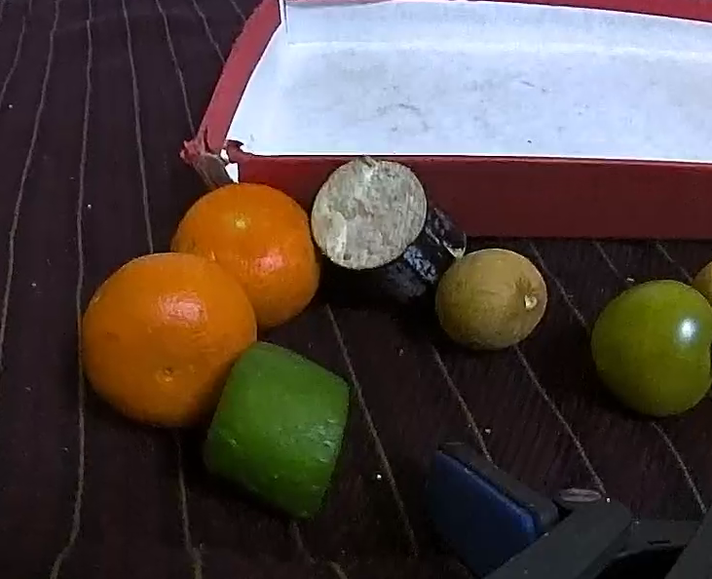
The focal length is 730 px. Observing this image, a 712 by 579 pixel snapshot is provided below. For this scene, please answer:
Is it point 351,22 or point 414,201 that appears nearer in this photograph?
point 414,201

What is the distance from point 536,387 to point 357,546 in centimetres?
6.8

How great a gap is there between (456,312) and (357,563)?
0.240 ft

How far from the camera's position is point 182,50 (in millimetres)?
397

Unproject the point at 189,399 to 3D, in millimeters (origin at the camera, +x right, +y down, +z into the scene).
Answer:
(-38, 25, 164)

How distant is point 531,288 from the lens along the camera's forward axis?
0.193m

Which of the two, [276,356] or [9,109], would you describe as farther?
[9,109]

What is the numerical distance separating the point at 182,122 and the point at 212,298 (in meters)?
0.177

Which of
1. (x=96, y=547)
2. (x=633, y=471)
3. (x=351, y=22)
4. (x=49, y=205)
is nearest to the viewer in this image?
(x=96, y=547)

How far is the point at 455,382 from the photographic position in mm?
194

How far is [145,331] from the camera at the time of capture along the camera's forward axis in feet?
0.524

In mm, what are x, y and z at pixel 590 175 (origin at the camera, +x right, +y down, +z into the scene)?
(75, -34, 220)

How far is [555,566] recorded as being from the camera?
0.268 ft

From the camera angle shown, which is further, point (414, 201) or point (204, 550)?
point (414, 201)

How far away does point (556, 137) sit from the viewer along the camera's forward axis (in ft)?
0.980

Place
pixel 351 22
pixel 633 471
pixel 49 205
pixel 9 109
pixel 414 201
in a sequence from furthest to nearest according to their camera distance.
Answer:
1. pixel 351 22
2. pixel 9 109
3. pixel 49 205
4. pixel 414 201
5. pixel 633 471

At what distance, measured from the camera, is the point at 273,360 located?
15.8cm

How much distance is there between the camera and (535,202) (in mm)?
227

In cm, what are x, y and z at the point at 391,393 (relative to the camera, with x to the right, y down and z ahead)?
(1.0, 2.7, 19.1)

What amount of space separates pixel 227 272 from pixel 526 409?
0.085 metres

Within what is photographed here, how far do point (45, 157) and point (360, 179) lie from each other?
167 mm

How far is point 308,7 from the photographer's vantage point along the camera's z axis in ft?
1.211

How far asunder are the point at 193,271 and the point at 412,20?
258mm
